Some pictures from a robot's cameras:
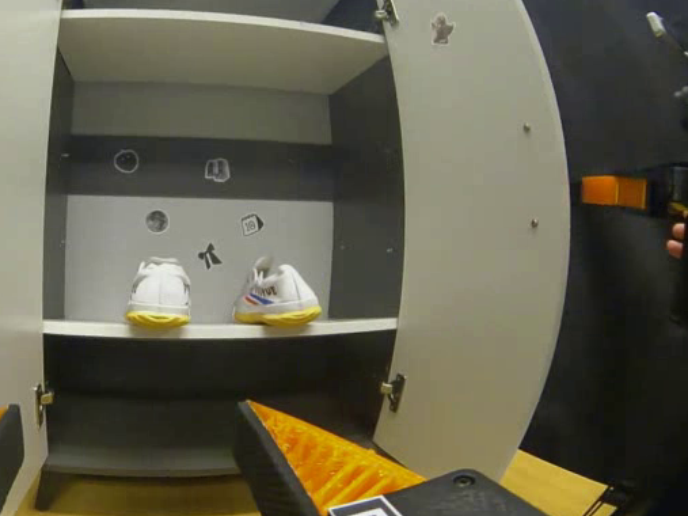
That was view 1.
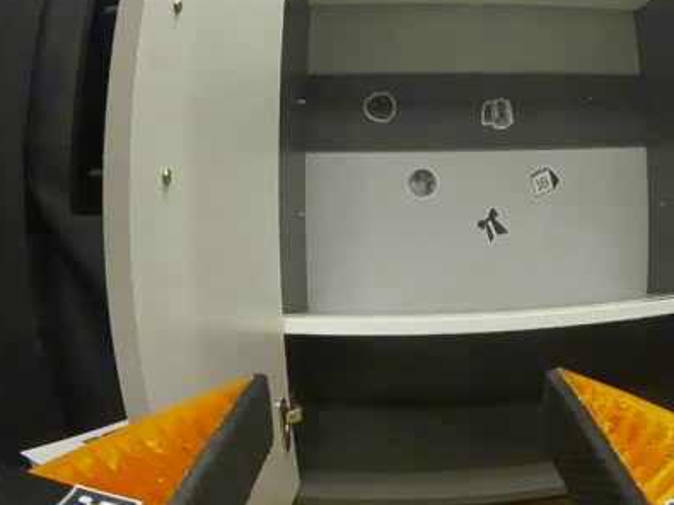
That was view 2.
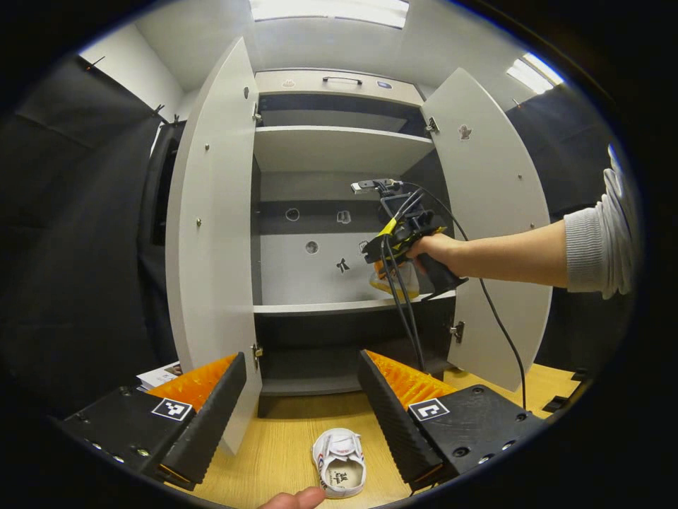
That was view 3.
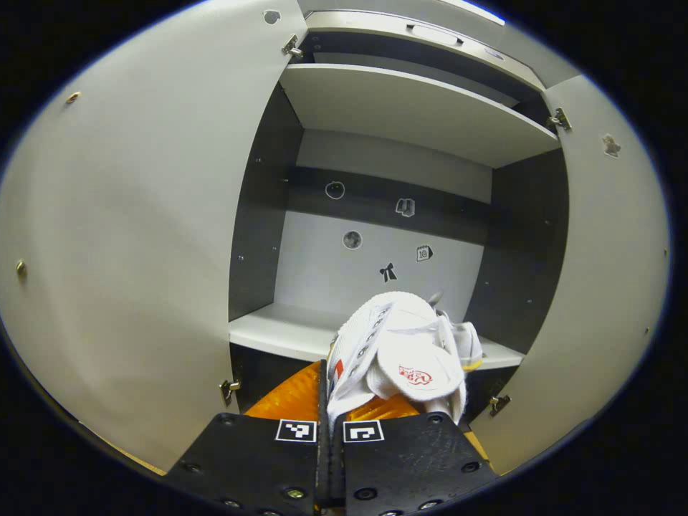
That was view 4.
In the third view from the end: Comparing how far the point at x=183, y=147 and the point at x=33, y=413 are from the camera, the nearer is the point at x=183, y=147.
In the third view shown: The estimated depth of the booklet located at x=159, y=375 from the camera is 35.7 cm.
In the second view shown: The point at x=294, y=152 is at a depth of 63.3 cm.
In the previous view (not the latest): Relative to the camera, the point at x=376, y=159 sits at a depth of 61.5 cm.
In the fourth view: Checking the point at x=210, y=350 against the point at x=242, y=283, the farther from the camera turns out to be the point at x=242, y=283.
